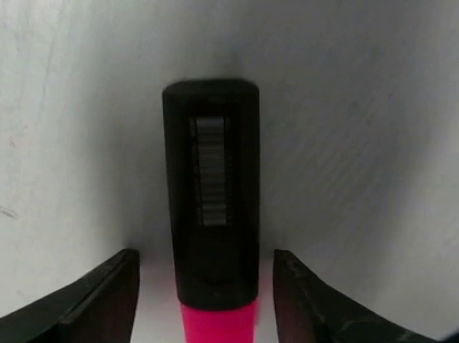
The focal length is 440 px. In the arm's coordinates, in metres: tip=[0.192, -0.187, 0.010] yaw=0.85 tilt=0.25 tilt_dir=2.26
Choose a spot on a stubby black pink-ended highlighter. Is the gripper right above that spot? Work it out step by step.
Stubby black pink-ended highlighter: at (212, 131)
Where the gripper would land: (204, 258)
Offset right in the image ≈ 0.004 m
Offset up in the image ≈ 0.053 m
Image right, in the arm's axes = (cos(yaw), sin(yaw)) = (cos(0.85), sin(0.85)) = (0.660, 0.751)
Image up, in the arm's axes = (-sin(yaw), cos(yaw)) = (-0.751, 0.660)
Move = offset right · image right + offset up · image up = 0.004 · (0.660, 0.751) + 0.053 · (-0.751, 0.660) = (-0.037, 0.038) m
Target = tip + move = (0.192, -0.187) + (-0.037, 0.038) = (0.155, -0.149) m
Distance to move = √((-0.037)² + 0.038²) = 0.053 m
Lined up (within 0.02 m)? 0.053 ≥ 0.02, so no
